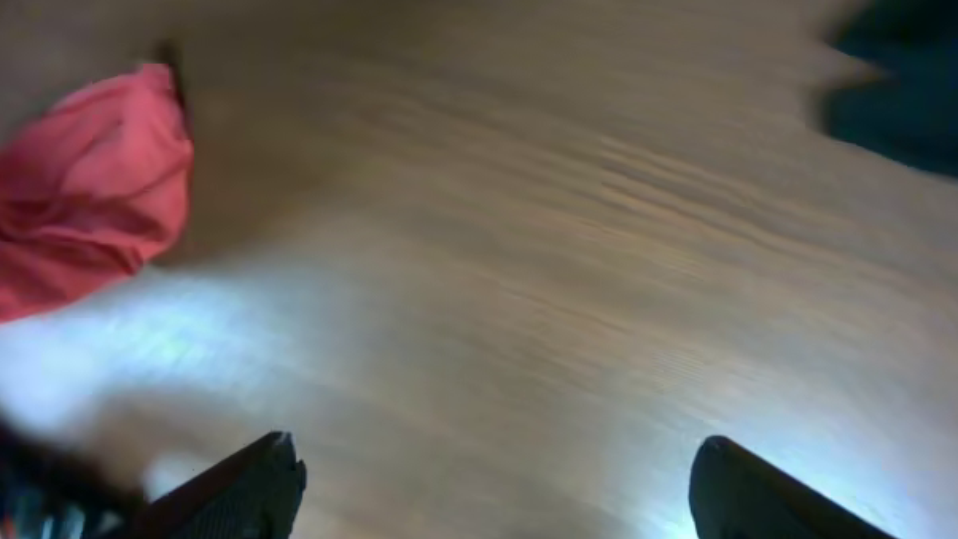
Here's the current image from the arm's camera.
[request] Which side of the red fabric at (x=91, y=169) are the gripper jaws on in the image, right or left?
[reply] Right
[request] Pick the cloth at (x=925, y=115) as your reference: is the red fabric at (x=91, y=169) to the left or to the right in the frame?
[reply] Left
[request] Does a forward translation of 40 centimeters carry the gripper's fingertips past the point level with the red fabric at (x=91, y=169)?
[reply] Yes
